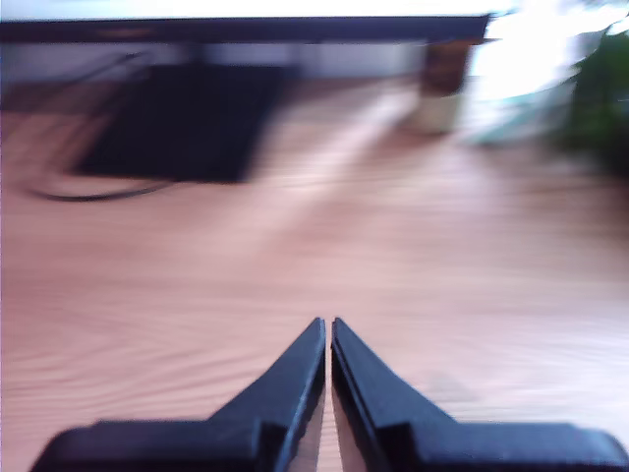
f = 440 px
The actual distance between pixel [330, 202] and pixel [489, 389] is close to 18.2 cm.
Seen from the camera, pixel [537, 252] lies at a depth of 31.8 cm.
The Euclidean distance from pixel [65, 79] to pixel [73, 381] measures 39.0 cm.
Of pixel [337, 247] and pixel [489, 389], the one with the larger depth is pixel [337, 247].
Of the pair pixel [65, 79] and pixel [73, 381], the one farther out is pixel [65, 79].
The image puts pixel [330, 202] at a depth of 36.5 cm.
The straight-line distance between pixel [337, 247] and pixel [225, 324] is 9.8 cm.
